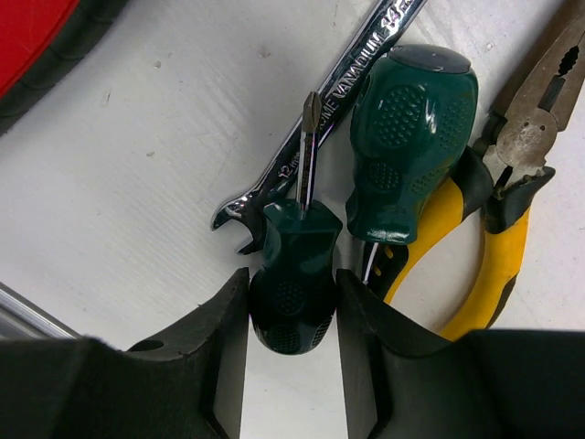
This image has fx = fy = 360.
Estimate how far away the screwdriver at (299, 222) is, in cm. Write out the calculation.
True size: about 2.6 cm
Endpoints: (266, 217), (340, 230)
Apparent size = sqrt((340 - 266)^2 + (230 - 217)^2) = 75 px
Depth = focal length * true size / apparent size = 360 * 2.6 / 75 = 12.5 cm
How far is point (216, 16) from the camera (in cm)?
10.9
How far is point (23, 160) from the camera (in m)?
0.134
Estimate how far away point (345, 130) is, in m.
0.125
